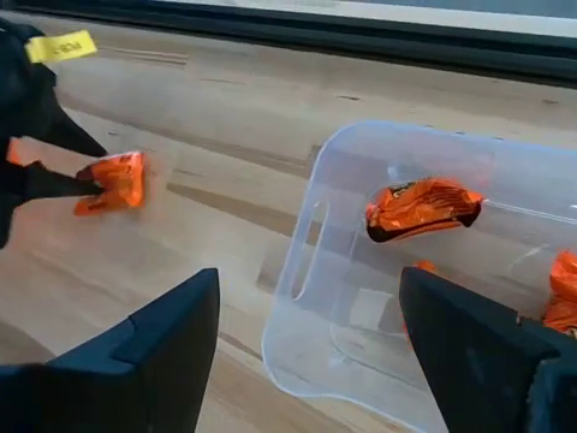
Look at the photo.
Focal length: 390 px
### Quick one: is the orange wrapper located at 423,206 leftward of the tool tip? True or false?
false

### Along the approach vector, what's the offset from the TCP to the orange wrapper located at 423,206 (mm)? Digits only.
124

